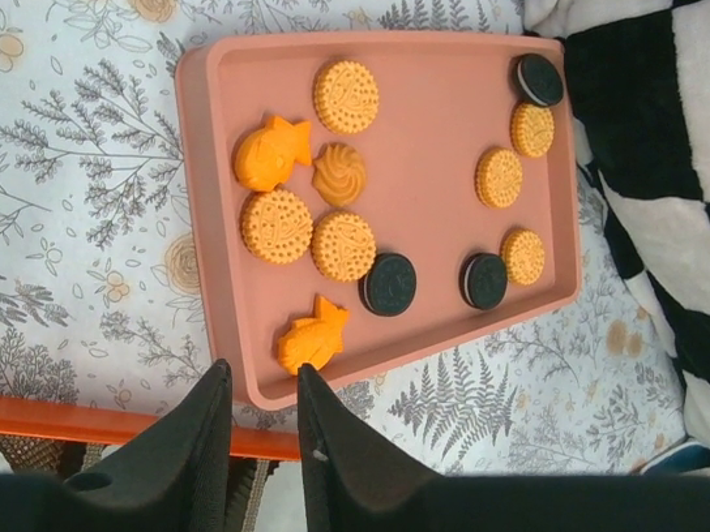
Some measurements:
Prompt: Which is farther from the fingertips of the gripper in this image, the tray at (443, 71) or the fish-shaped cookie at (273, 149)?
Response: The tray

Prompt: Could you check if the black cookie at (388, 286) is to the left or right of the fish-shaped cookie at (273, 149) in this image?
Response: Right

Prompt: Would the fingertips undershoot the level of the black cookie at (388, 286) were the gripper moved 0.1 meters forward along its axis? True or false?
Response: True

